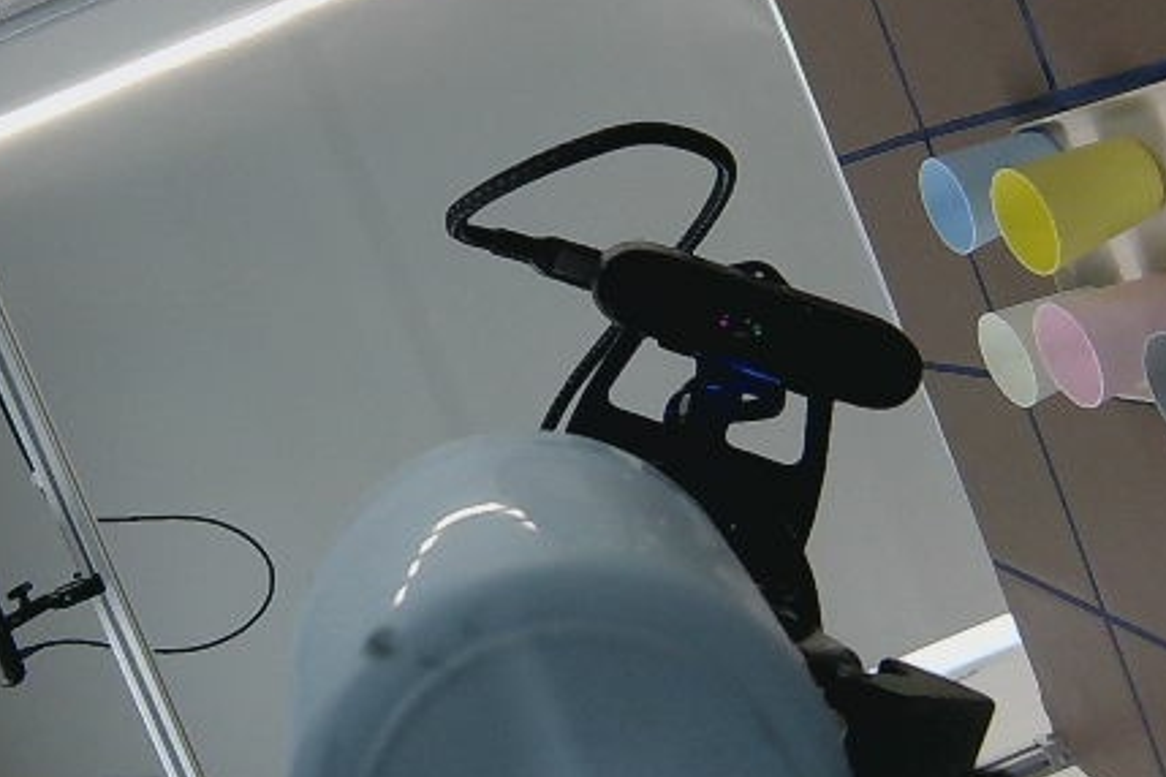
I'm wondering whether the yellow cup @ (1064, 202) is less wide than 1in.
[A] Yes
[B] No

B

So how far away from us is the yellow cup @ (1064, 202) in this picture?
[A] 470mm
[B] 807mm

B

